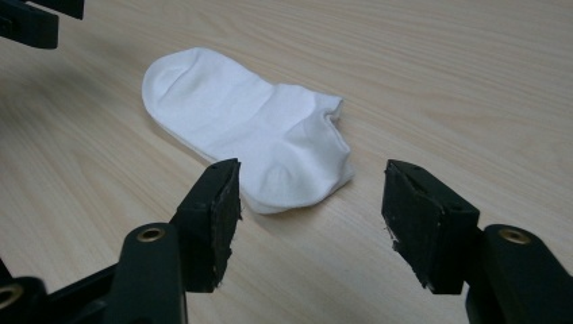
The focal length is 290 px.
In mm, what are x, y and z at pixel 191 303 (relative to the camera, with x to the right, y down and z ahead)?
(-48, 72, 149)

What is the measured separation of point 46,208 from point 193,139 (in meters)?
0.104

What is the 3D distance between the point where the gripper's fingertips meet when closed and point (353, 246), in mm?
67

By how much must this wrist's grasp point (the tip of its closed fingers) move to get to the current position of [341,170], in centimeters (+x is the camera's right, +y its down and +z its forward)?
(2.5, -0.1, 6.7)

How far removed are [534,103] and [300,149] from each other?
6.75 inches

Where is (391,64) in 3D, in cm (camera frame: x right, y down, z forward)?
(8.8, -8.2, 24.5)

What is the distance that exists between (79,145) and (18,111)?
86mm

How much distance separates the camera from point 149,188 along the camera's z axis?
0.632 ft

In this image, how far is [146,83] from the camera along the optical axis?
0.235 meters

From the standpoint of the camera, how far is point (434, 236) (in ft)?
0.219

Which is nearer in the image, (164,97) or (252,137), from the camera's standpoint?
(252,137)

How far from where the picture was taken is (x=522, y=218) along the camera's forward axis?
0.524ft

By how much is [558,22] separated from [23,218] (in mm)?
445

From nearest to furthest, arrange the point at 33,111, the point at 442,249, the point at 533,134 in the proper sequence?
the point at 442,249, the point at 533,134, the point at 33,111

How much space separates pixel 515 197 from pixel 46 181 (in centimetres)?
30.1

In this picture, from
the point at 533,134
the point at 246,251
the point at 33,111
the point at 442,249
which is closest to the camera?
the point at 442,249

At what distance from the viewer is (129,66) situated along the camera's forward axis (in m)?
0.276

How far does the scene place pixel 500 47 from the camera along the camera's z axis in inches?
9.63

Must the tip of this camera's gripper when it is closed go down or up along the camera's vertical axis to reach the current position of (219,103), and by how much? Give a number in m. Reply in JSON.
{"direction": "up", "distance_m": 0.051}

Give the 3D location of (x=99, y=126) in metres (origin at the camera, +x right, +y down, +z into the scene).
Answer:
(-0.148, -0.028, 0.232)

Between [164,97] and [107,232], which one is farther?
[164,97]

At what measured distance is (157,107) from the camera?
223 mm

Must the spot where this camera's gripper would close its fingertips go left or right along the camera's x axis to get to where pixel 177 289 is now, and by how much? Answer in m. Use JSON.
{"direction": "left", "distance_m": 0.028}

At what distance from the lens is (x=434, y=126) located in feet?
0.664

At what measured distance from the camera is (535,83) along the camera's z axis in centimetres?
21.8

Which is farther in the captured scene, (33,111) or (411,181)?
(33,111)

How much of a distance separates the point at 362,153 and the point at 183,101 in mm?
138
